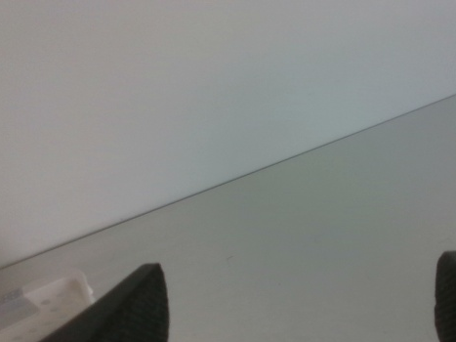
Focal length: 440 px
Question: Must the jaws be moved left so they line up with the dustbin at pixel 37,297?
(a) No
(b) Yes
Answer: (b) Yes

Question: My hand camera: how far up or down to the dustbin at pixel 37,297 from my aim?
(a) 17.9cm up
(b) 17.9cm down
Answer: (b) 17.9cm down

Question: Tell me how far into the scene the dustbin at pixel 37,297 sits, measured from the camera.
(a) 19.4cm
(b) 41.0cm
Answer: (b) 41.0cm

